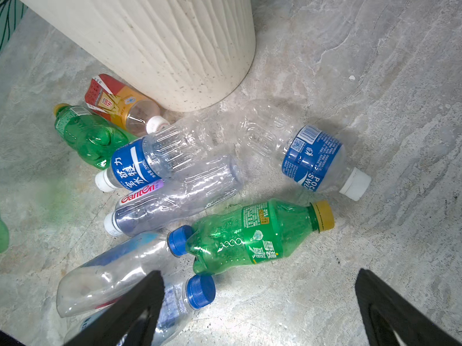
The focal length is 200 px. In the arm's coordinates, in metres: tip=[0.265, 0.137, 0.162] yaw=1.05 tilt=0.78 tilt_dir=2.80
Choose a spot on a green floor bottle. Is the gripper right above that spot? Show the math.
Green floor bottle: pixel (251, 236)
Where the gripper would land: (275, 256)
Gap right in the image ≈ -0.021 m
Gap up in the image ≈ 0.019 m
Image right, in the arm's axes = (cos(yaw), sin(yaw)) = (cos(1.05), sin(1.05)) = (0.498, 0.867)
Image up, in the arm's axes = (-sin(yaw), cos(yaw)) = (-0.867, 0.498)
Move = gap right × image right + gap up × image up = -0.021 × (0.498, 0.867) + 0.019 × (-0.867, 0.498) = (-0.027, -0.009) m
Target = tip + move = (0.265, 0.137) + (-0.027, -0.009) = (0.238, 0.128) m
Length of the move = √((-0.027)² + (-0.009)²) = 0.028 m
Lined up (within 0.02 m)? 0.028 ≥ 0.02, so no
